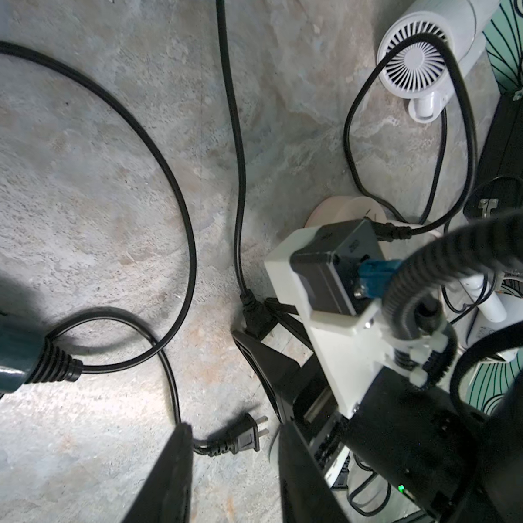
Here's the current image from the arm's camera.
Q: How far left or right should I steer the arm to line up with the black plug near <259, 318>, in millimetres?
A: Right by 20 mm.
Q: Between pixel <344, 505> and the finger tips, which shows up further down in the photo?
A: Pixel <344, 505>.
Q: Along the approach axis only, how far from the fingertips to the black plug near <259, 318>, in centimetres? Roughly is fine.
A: 14 cm.
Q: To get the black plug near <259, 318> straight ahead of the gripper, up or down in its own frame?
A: Down.
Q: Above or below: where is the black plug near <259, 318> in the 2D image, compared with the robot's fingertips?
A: Above.
